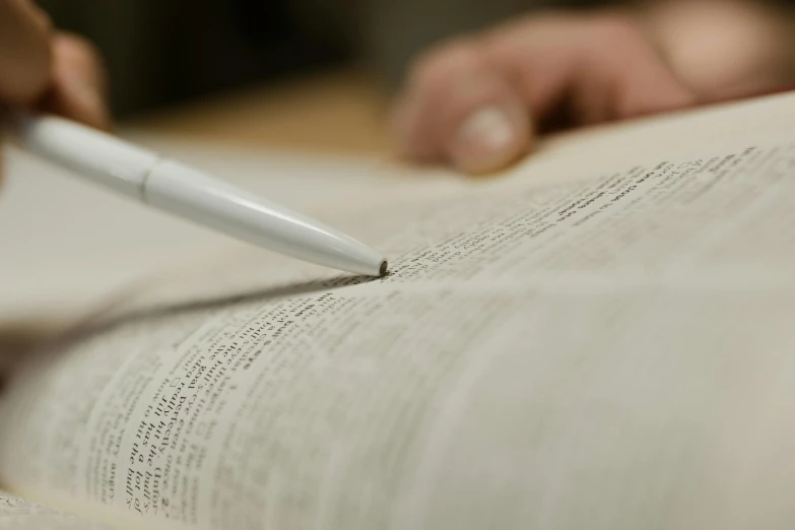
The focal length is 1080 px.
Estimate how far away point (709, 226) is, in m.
0.166
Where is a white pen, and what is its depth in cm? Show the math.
Pixel: (193, 196)
Edge pixels: (16, 120), (385, 272)
Apparent span = √((385 - 16)² + (272 - 120)²) = 399 px
Physical span ≈ 7.0 cm
Depth = focal length · physical span / apparent span = 1080 · 7.0 / 399 = 18.9 cm
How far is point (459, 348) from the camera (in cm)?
15.8
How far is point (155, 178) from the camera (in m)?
0.192
